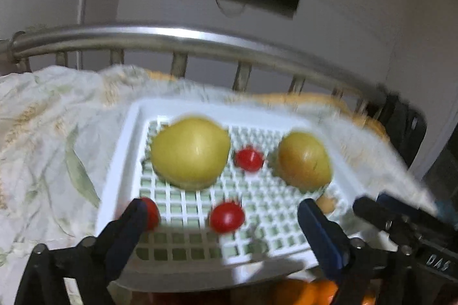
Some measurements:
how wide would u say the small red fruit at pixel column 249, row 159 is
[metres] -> 0.034 m.
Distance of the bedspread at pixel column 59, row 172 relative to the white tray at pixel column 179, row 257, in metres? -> 0.164 m.
